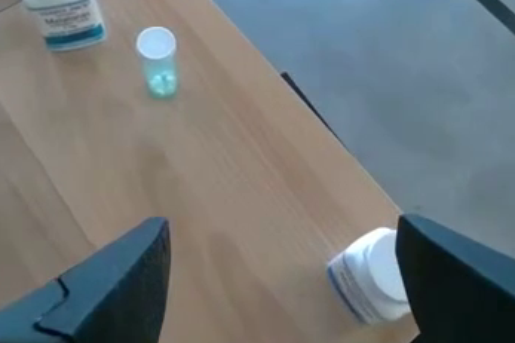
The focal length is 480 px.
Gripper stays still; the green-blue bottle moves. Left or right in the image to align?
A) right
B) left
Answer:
A) right
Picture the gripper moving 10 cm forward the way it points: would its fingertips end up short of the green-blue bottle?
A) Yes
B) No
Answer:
A) Yes
